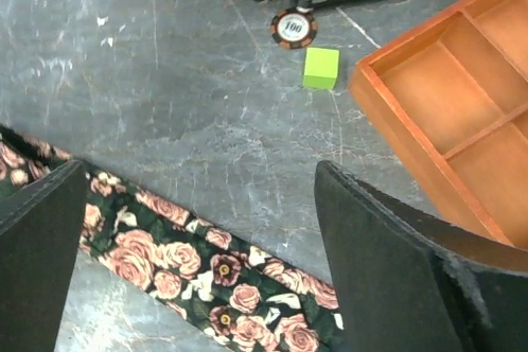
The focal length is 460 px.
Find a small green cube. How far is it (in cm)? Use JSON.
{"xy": [320, 66], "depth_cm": 36.0}
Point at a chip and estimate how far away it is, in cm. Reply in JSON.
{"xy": [295, 25], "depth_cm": 39.9}
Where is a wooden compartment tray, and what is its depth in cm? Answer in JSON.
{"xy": [505, 98], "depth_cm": 34.2}
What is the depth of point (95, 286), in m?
0.35
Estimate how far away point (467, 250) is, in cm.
7.6
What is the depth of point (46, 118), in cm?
40.5
